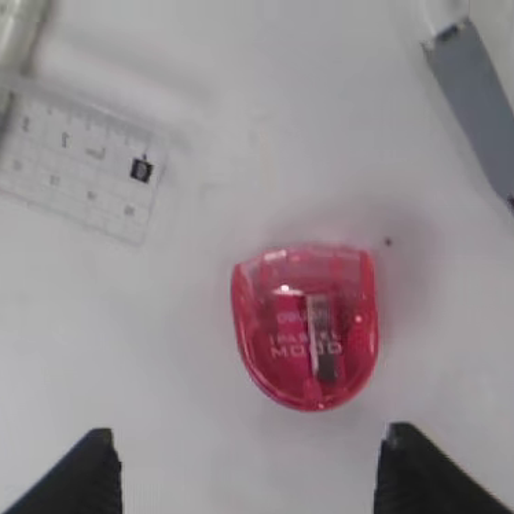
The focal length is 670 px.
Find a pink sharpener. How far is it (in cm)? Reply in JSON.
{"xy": [307, 326], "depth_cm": 17.0}
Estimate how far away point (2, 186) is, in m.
0.18
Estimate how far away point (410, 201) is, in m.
0.17
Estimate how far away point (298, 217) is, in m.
0.18
